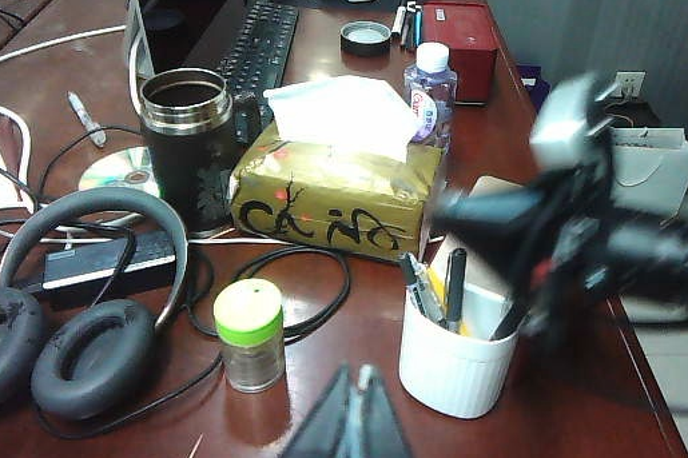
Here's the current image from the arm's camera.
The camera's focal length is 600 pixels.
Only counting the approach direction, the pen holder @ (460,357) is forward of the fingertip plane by 0.245 m.
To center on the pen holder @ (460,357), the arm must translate right.
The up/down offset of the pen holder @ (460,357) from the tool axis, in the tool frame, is 0.266 m down.
